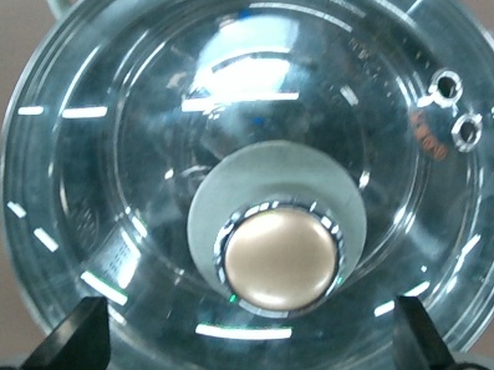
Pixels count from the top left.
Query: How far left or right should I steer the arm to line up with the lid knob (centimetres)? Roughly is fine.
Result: 1 right
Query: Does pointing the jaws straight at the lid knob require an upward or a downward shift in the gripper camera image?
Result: up
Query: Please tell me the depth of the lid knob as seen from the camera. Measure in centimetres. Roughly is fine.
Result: 16
